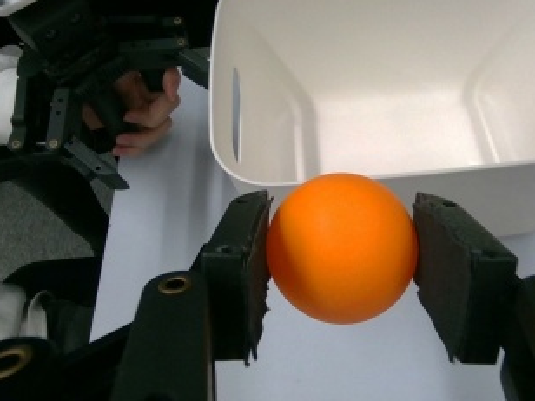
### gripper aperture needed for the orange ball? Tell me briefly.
The orange ball: about 36 mm.

